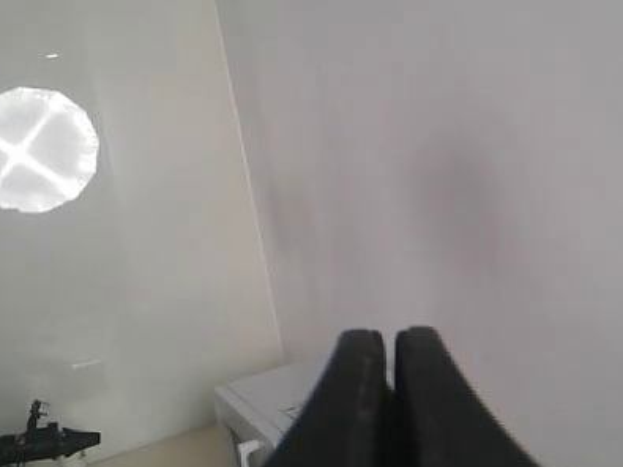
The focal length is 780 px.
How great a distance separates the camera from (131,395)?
2.151m

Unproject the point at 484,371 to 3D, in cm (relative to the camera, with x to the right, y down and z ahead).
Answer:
(27.7, 22.0, 124.7)

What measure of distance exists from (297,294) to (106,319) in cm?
49.8

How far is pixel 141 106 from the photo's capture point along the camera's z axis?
2.065m

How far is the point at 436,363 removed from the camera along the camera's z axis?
103mm

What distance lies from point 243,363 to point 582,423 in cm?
134.9

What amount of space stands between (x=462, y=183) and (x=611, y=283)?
1.054ft

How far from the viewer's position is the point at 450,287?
1.286m

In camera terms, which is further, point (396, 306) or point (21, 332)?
point (21, 332)

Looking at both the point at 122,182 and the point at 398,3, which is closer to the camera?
the point at 398,3

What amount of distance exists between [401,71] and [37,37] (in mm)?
1090

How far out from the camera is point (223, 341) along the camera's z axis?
222.8cm

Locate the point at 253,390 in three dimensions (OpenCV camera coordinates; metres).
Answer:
(-0.116, 0.317, 1.631)

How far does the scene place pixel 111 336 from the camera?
2110 mm

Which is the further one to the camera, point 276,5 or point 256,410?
point 276,5

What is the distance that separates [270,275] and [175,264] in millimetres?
267

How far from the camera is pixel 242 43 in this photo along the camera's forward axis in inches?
79.75

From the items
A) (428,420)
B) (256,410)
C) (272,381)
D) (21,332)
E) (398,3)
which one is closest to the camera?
(428,420)

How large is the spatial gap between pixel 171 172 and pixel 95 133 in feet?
0.710

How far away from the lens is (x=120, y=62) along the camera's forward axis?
2.030m

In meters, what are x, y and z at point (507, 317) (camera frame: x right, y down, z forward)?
(0.289, 0.125, 1.142)

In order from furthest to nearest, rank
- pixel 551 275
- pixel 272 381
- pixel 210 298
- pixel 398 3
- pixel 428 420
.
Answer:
pixel 210 298 → pixel 272 381 → pixel 398 3 → pixel 551 275 → pixel 428 420

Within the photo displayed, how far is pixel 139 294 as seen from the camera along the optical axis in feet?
6.973
